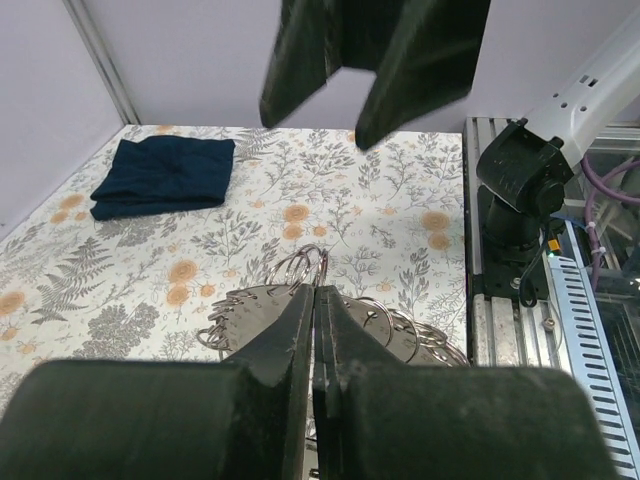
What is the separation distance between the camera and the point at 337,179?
2.089ft

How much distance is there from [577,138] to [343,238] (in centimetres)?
29.1

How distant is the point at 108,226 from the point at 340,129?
0.46m

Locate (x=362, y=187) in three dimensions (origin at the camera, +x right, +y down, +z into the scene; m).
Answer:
(0.063, -0.091, 0.616)

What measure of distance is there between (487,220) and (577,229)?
12.8 cm

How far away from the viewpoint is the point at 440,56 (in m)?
0.17

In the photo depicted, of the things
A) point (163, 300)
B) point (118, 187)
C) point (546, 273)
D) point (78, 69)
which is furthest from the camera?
point (78, 69)

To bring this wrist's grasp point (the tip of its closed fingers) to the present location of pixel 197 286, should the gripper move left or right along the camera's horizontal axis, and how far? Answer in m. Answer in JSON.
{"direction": "left", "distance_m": 0.159}

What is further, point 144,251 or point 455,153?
point 455,153

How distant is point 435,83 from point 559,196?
0.31 metres

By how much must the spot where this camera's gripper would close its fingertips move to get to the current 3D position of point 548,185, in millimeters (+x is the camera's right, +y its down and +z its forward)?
(232, -79, 240)

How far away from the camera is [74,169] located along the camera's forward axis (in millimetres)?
744

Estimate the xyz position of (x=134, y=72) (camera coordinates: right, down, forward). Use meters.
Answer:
(-0.395, -0.363, 0.807)

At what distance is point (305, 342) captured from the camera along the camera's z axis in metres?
0.09

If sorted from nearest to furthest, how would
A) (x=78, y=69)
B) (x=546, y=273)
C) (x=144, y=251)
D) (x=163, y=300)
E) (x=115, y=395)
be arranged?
(x=115, y=395)
(x=546, y=273)
(x=163, y=300)
(x=144, y=251)
(x=78, y=69)

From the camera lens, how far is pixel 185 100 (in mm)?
831

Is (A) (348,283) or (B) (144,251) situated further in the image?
(B) (144,251)

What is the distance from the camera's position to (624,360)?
0.38 m

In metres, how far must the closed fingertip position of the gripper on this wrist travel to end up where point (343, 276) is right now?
0.35

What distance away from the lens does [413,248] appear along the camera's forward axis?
51.6cm

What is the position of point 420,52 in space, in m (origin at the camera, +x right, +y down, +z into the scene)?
(0.039, -0.077, 0.154)

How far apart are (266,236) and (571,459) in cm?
54.0

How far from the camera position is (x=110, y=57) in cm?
79.2

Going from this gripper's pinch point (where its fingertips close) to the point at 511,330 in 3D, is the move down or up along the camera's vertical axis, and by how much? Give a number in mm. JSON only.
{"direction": "down", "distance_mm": 74}

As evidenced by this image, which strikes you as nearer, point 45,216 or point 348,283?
point 348,283

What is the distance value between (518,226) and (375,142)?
1.218 ft

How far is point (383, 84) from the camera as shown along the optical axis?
0.14m
